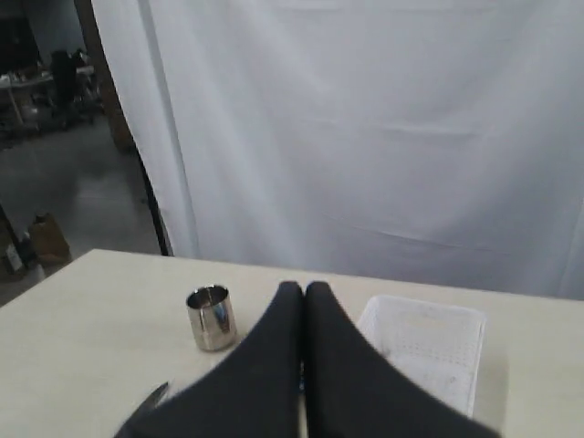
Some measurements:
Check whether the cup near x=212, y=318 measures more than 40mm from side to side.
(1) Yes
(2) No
1

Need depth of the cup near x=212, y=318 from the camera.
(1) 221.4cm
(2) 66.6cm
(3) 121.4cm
2

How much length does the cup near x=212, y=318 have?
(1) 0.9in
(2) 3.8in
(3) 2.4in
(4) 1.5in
2

